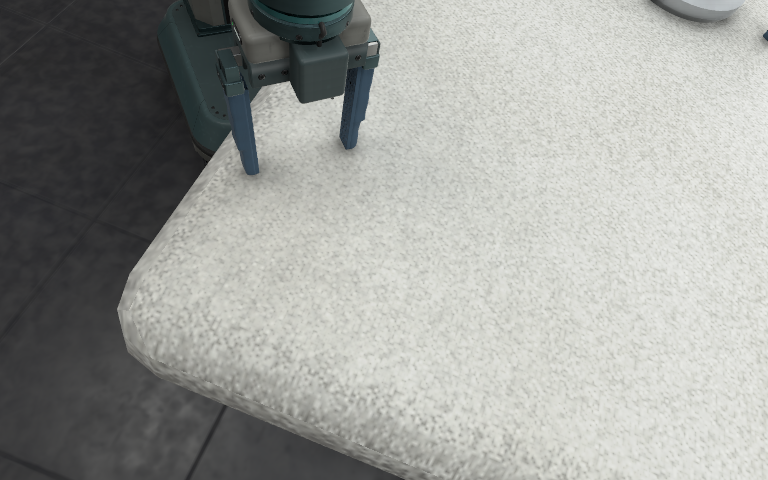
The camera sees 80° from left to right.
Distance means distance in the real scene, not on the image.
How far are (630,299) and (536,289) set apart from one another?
0.289 ft

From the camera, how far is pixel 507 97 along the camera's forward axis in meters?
0.491

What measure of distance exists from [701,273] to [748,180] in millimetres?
152

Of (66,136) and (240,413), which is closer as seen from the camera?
(240,413)

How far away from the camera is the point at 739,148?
516 mm

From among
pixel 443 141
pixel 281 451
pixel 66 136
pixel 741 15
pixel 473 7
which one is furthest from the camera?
pixel 66 136

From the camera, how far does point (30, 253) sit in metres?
1.170

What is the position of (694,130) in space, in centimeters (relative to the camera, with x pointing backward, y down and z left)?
(-51.7, -12.4, -35.2)

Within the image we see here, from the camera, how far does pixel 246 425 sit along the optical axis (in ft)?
3.525

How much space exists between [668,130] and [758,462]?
0.334m

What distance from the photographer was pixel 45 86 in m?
1.400

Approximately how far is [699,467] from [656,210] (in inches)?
9.10

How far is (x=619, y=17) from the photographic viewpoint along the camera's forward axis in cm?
59.1

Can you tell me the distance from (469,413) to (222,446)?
0.900m

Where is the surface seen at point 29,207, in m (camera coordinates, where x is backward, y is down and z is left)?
(-1.223, -0.087, 0.950)

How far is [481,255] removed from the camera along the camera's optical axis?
0.398m

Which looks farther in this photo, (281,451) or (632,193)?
(281,451)

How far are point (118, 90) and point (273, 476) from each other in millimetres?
1233

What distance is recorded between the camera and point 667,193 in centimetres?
46.7

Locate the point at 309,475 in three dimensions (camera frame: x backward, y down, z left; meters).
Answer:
(-1.050, 0.542, 0.171)

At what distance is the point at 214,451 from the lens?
104.0cm

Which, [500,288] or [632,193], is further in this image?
[632,193]

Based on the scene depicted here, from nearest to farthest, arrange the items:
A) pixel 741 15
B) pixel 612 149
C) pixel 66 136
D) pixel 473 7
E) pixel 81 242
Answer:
pixel 612 149 → pixel 473 7 → pixel 741 15 → pixel 81 242 → pixel 66 136
